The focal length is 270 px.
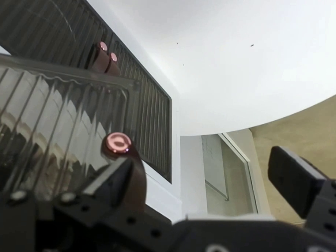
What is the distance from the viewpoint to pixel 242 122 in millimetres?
709

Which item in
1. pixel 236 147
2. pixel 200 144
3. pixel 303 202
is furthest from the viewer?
pixel 236 147

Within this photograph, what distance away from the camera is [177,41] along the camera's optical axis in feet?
1.754

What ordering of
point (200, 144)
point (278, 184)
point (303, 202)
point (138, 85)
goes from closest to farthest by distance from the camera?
point (303, 202) < point (278, 184) < point (138, 85) < point (200, 144)

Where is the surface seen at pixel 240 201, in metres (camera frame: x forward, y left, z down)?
(1.452, -0.376, 0.396)

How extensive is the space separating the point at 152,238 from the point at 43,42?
1.049ft

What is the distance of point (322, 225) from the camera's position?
0.090 metres

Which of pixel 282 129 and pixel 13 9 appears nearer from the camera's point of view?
pixel 13 9

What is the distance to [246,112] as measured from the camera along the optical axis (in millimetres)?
681

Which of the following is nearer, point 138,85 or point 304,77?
point 138,85

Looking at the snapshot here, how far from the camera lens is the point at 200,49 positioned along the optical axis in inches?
21.57

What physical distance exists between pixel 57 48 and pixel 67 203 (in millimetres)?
297

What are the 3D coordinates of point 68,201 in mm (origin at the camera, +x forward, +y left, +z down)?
(105, 40, 30)

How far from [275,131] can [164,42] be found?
1.522 meters

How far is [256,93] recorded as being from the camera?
632mm

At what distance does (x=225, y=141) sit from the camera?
1467 mm

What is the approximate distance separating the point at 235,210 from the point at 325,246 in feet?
4.679

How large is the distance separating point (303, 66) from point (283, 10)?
13.7 centimetres

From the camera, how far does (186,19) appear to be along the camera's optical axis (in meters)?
0.500

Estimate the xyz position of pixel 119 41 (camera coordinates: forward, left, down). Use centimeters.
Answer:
(48.7, 8.9, -15.5)

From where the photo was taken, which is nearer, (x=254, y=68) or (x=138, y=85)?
(x=138, y=85)

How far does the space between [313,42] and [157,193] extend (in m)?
0.399

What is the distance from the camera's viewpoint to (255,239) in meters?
0.090
